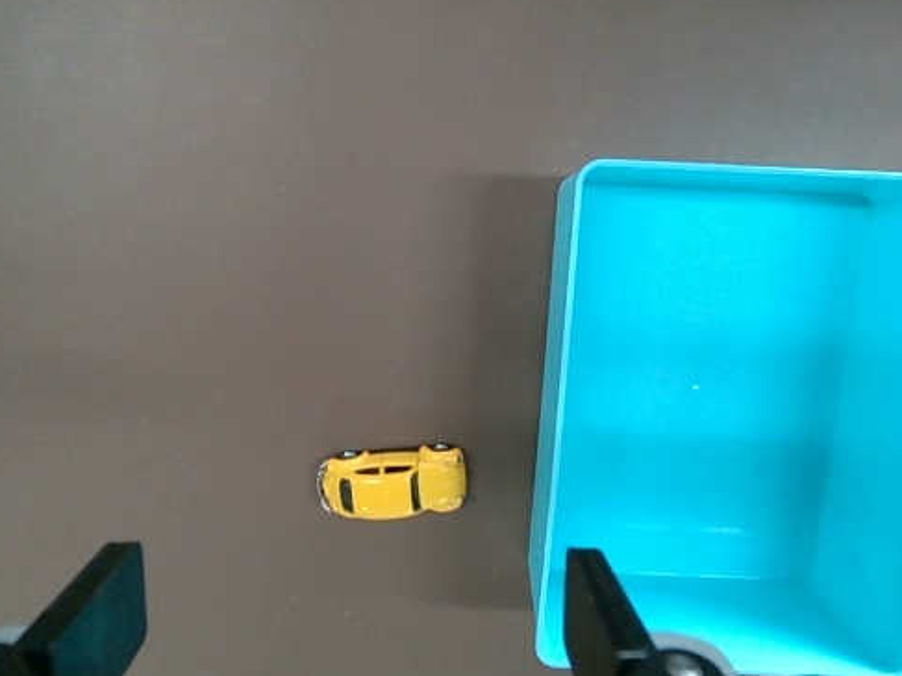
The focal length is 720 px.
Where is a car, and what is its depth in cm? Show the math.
Position in the image: (393, 482)
Opposite edges: (319, 490), (467, 477)
Size in pixels = √((467 − 319)² + (490 − 477)²) = 149 px
True size ≈ 10.8 cm
Distance = focal length × true size / size in pixels = 720 × 10.8 / 149 = 52.2 cm
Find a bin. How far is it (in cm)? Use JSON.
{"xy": [552, 412], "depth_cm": 44.0}
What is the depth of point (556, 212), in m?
0.503
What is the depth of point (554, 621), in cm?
48.3
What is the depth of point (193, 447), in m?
0.539
